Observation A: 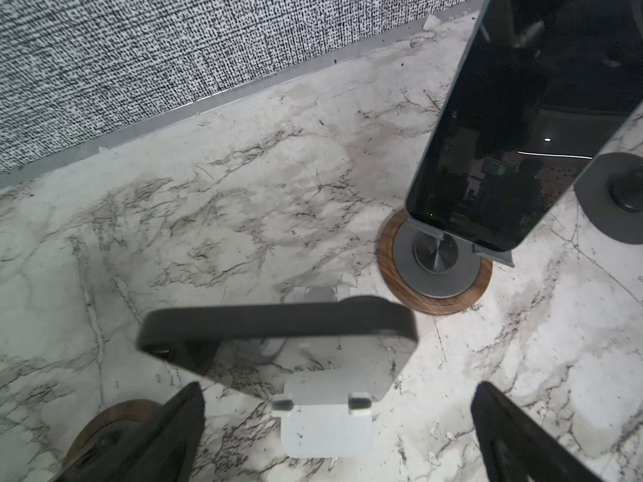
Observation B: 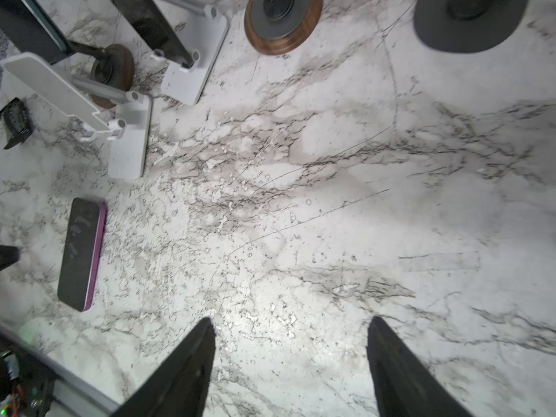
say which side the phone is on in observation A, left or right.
right
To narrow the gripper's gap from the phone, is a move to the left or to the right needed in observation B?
left
